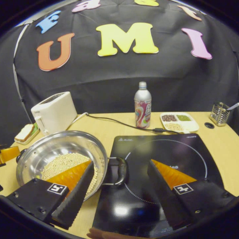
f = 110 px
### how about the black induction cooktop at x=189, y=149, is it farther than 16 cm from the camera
Yes.

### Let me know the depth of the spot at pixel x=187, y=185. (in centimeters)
6.3 cm.

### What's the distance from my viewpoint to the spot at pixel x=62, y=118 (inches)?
16.8 in.

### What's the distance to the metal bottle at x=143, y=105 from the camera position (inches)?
15.0 in.

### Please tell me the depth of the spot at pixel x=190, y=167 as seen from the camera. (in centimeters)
18.8 cm.

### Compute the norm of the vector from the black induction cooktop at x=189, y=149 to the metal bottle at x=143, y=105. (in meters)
0.232 m.

